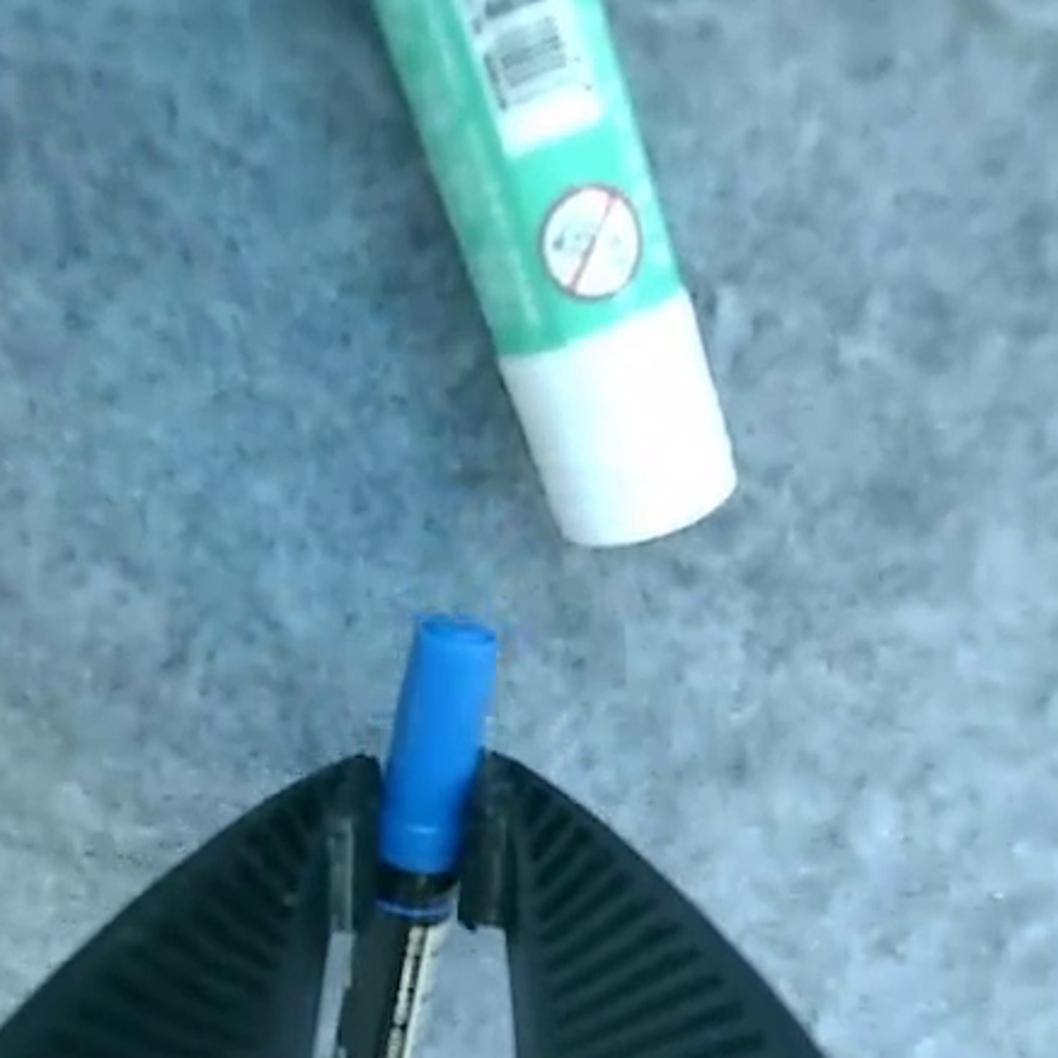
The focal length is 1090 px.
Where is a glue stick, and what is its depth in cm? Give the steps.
Position in the image: (567, 265)
Edge pixels: (473, 282), (662, 219)
Size in the image = √((662 − 473)² + (282 − 219)²) = 199 px
Real size ≈ 1.9 cm
Distance = focal length × real size / size in the image = 1090 × 1.9 / 199 = 10.4 cm
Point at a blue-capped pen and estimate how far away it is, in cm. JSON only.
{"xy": [434, 715], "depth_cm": 11.8}
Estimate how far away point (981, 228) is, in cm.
11.4
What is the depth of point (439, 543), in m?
0.130
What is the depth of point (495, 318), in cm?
10.7
